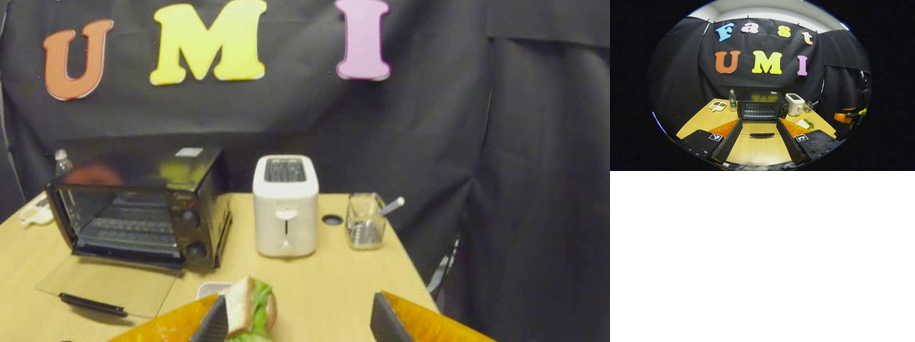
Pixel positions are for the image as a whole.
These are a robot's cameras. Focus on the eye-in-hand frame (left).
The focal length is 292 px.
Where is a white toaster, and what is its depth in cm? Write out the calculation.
Pixel: (284, 206)
Edge pixels: (254, 206), (318, 206)
Span in the image = 318 - 254 = 64 px
Real span ~ 11.6 cm
Depth = focal length * real span / span in the image = 292 * 11.6 / 64 = 52.9 cm
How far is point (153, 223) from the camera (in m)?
0.57
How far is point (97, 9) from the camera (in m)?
0.62
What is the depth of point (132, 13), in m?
0.66
